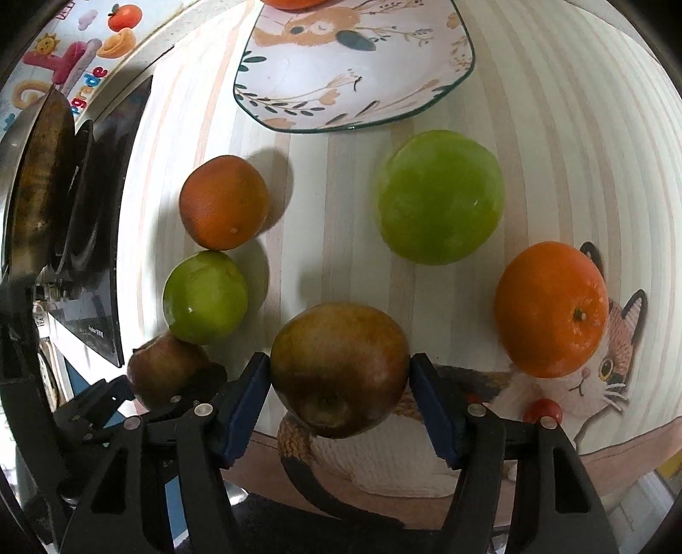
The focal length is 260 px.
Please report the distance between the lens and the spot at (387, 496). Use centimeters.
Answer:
15.0 centimeters
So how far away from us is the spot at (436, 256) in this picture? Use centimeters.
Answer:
9.9 centimeters
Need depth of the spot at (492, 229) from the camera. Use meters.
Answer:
0.093 meters
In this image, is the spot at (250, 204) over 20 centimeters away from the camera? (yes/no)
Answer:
no
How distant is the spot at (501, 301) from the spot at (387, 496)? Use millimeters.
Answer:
161 millimeters
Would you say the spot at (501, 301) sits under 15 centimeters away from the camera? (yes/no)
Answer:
yes
